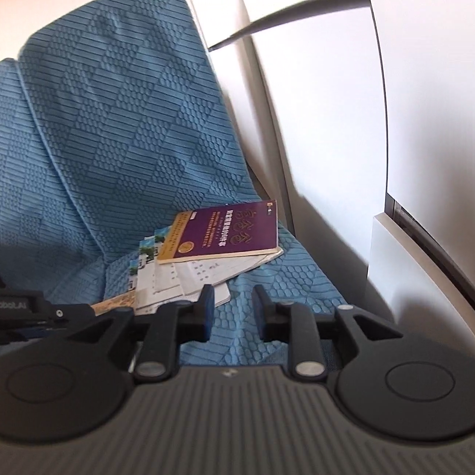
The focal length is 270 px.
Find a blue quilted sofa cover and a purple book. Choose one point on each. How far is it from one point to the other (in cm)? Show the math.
Blue quilted sofa cover: at (77, 149), depth ≈ 42.9 cm
Purple book: at (246, 228), depth ≈ 49.8 cm
Difference across the image ≈ 34.0 cm
Depth difference = 49.8 − 42.9 = 6.9 cm
Total distance = √(difference across the image² + depth difference²) = √(34.0² + 6.9²) = 34.7 cm
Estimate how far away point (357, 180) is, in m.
0.343
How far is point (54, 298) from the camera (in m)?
0.522
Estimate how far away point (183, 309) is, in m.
0.094
